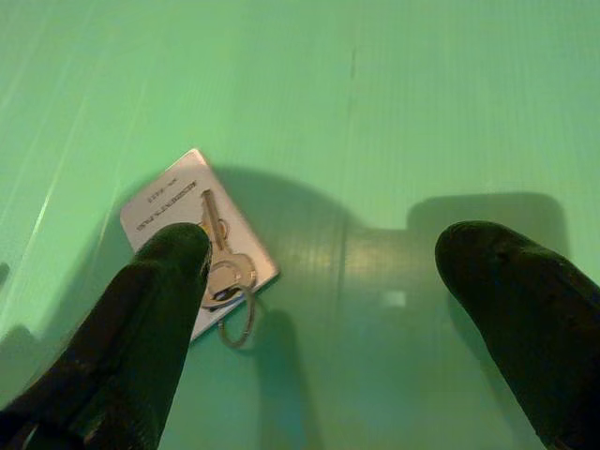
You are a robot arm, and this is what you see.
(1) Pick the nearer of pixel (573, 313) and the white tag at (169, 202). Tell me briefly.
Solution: Pixel (573, 313), by the look of it.
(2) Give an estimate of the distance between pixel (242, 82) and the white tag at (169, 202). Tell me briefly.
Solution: About 2.7 inches.
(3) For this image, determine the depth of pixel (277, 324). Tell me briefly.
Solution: Around 5.5 inches.
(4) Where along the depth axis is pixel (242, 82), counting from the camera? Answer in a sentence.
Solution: Its depth is about 7.3 inches.
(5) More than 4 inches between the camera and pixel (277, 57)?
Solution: Yes
